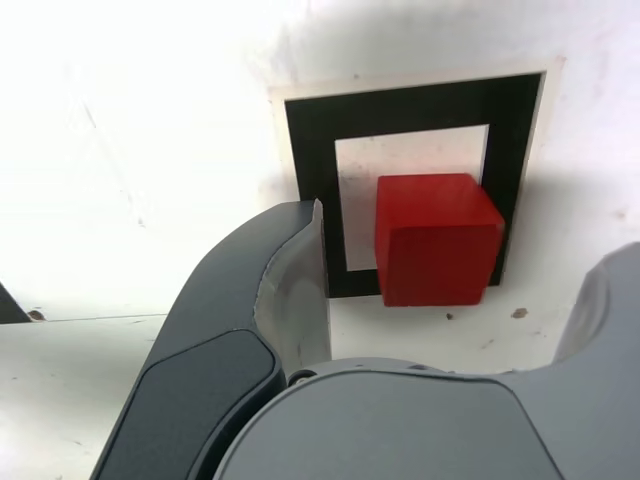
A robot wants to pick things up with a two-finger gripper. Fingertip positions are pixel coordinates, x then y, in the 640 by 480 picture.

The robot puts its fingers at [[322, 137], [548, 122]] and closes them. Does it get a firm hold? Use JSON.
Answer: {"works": false, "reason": "misses"}

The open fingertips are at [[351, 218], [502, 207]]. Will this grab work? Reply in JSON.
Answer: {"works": true}

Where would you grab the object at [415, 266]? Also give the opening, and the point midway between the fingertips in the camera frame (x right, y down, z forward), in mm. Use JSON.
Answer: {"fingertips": [[359, 268], [493, 164]], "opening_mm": 74, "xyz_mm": [45, -8, 170]}

